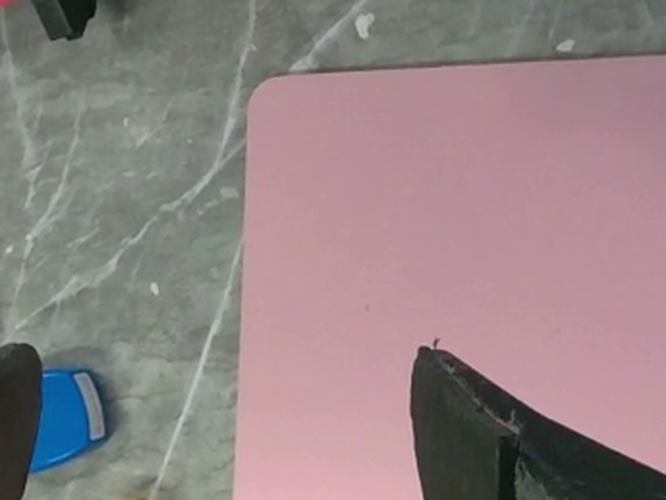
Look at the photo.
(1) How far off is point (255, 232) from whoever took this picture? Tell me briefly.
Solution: 34.3 cm or so.
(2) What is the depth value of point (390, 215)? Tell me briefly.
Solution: Point (390, 215) sits about 32.4 cm away.
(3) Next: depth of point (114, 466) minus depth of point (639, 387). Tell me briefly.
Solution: It's 7.5 cm farther away.
